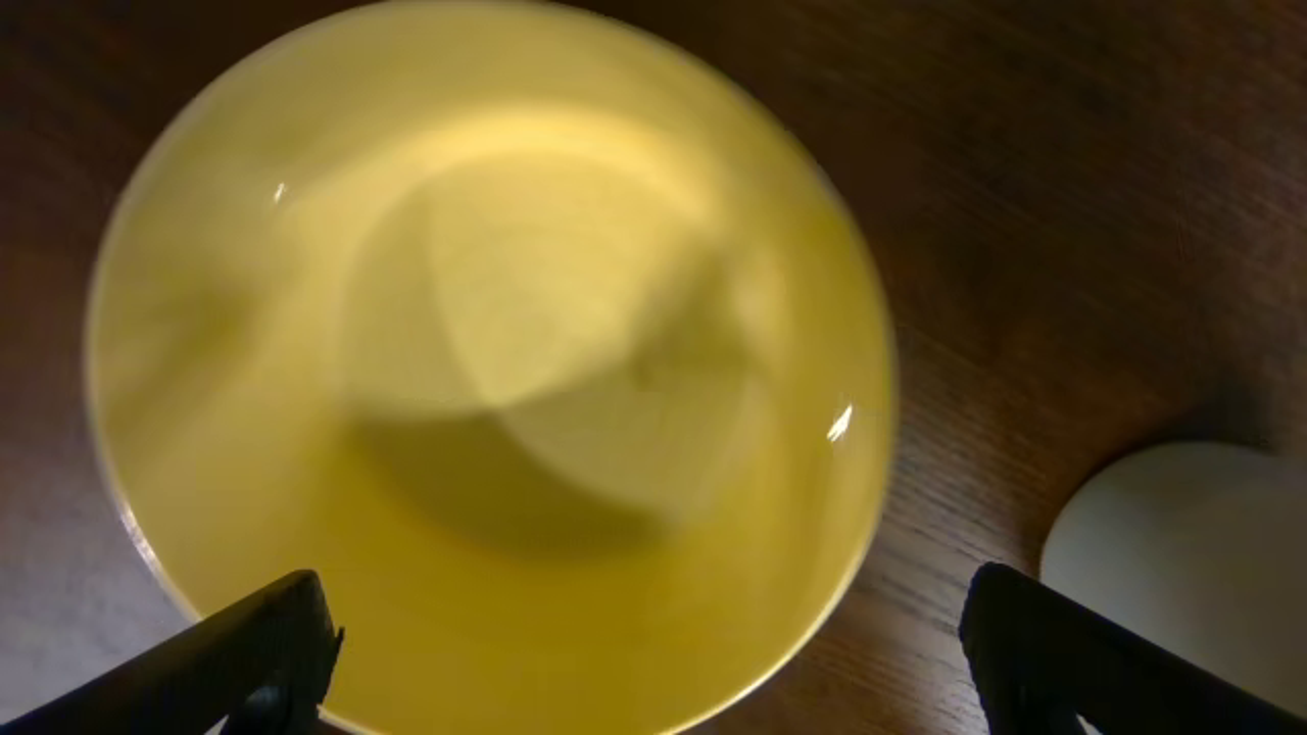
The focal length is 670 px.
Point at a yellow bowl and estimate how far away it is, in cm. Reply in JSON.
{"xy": [493, 360], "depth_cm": 14.3}
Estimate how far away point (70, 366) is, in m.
0.149
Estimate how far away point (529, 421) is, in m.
0.146
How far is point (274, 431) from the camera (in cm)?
12.9
